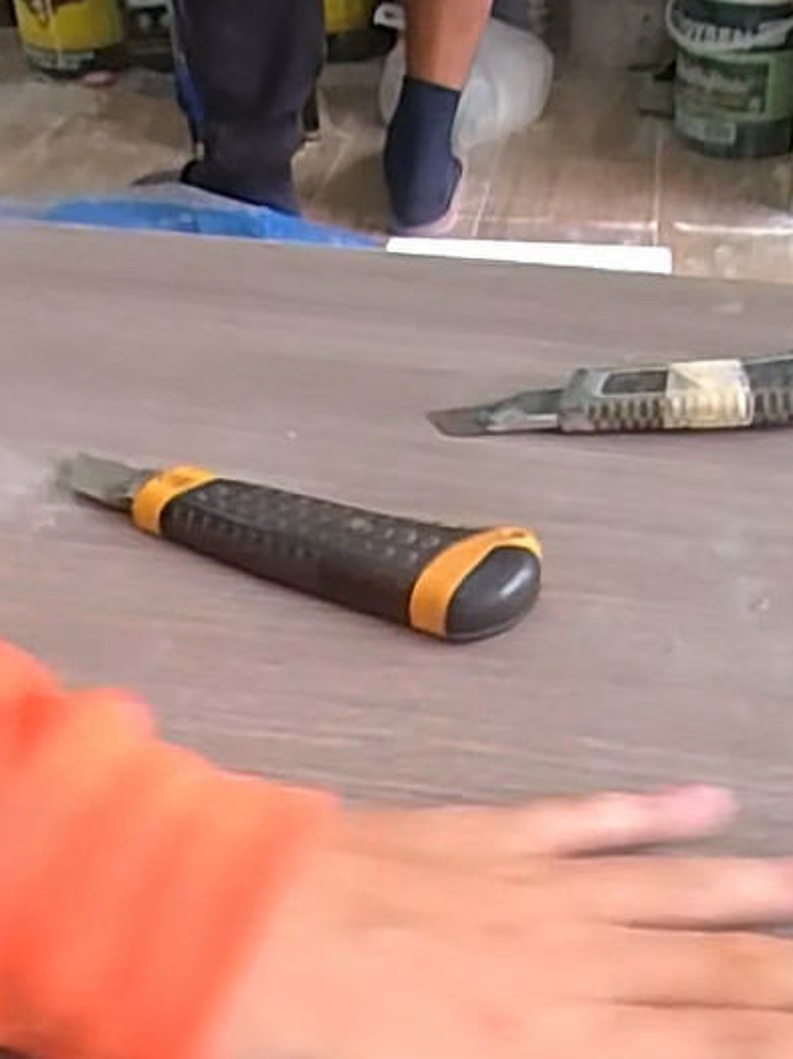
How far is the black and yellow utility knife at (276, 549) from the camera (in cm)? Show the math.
Edges: (61, 483), (541, 573)
True span across the view ≈ 15.6 cm
Span in the image = √((541 − 61)² + (573 − 483)²) = 488 px
Focal length ≈ 1220 px
Distance from the camera = focal length × true span ÷ span in the image = 1220 × 15.6 ÷ 488 = 39.0 cm
